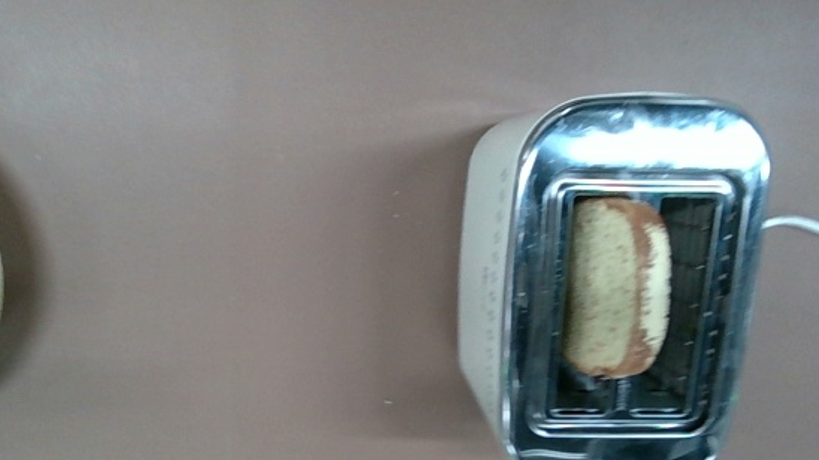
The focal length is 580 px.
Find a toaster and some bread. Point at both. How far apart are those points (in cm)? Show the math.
Toaster: at (683, 154), depth: about 33.1 cm
Bread: at (620, 259), depth: about 31.8 cm
Offset in the image plane: about 7.4 cm
Depth offset = 33.1 - 31.8 = 1.3 cm
Total distance = sqrt(offset in the image plane^2 + depth offset^2) = sqrt(7.4^2 + 1.3^2) = 7.5 cm
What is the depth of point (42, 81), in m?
0.49
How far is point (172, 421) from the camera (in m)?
0.55
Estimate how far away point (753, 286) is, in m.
0.35
